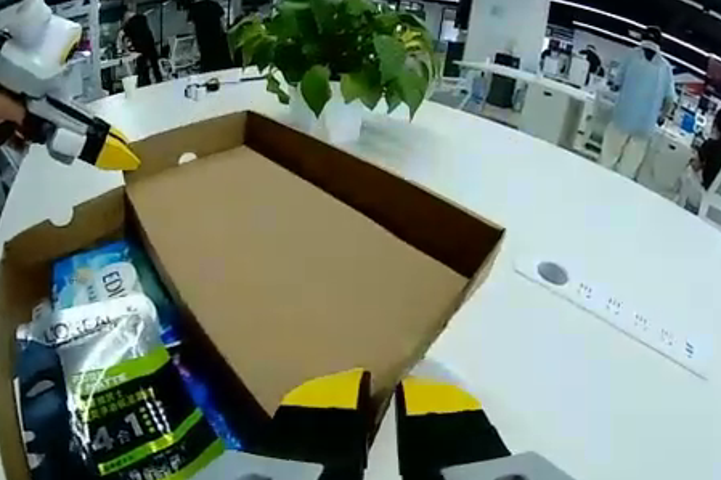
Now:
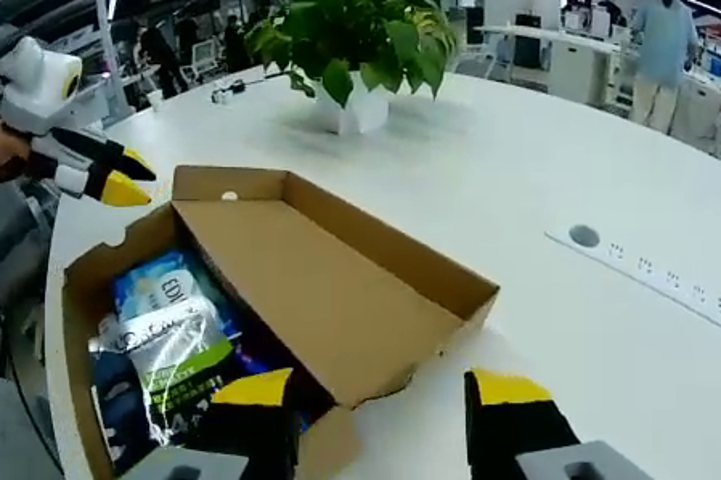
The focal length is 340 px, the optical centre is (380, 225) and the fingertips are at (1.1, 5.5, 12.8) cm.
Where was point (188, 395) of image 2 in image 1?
[115, 406]
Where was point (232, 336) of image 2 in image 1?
[169, 344]
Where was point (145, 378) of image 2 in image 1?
[71, 378]
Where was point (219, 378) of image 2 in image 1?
[151, 390]
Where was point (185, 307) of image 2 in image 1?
[124, 304]
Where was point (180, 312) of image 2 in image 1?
[118, 308]
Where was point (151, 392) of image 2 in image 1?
[78, 396]
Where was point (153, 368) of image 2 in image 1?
[81, 369]
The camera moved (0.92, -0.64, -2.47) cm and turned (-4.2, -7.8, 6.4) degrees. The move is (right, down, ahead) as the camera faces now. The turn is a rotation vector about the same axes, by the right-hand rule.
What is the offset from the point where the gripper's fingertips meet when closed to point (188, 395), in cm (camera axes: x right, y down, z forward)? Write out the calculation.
Same point in image 1: (115, 406)
Lens distortion: too large to triangulate
Depth by eye ~ 17.3 cm
Right of the camera ~ -12.5 cm
Down from the camera ~ 11.0 cm
From the fingertips = (right, down, depth) - fingertips = (-12.5, 11.0, 17.3) - (1.1, 5.5, 12.8) = (-13.6, 5.5, 4.5) cm
Would the fingertips close on that exact spot? no
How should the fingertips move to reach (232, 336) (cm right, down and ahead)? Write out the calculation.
Same point in image 1: (169, 344)
Lens distortion: too large to triangulate
Depth by eye ~ 22.5 cm
Right of the camera ~ -11.0 cm
Down from the camera ~ 8.2 cm
From the fingertips = (right, down, depth) - fingertips = (-11.0, 8.2, 22.5) - (1.1, 5.5, 12.8) = (-12.1, 2.7, 9.7) cm
Would the fingertips close on that exact spot? no
